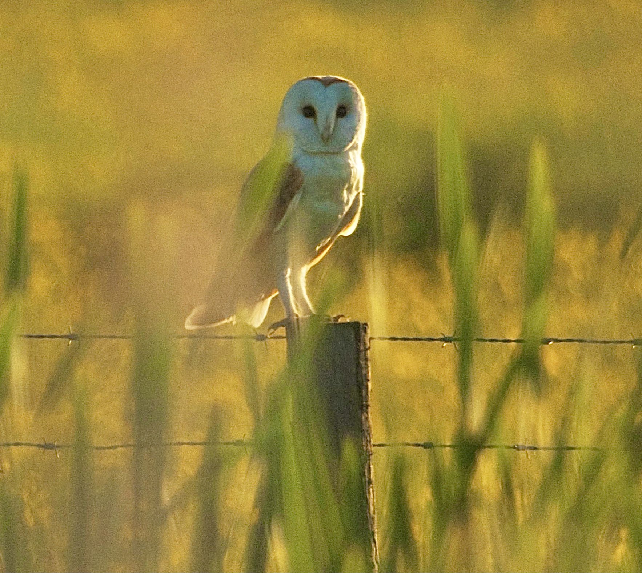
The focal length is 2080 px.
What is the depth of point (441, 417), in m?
1.32
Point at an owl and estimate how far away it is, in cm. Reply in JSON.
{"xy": [293, 207], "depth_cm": 247.3}
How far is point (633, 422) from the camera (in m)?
1.31
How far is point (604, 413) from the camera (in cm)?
132.2
